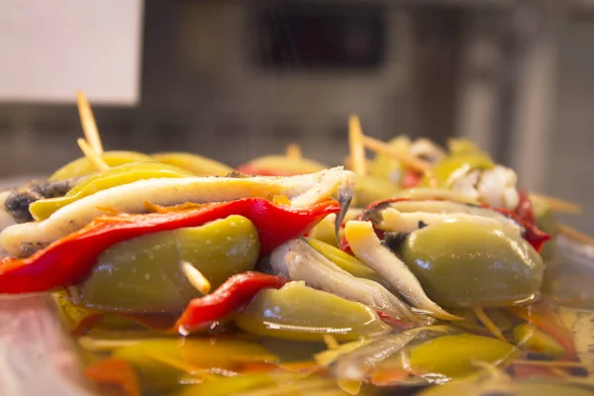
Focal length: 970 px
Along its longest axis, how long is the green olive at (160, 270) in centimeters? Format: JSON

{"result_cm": 3}

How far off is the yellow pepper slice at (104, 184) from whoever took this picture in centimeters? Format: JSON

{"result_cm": 17}

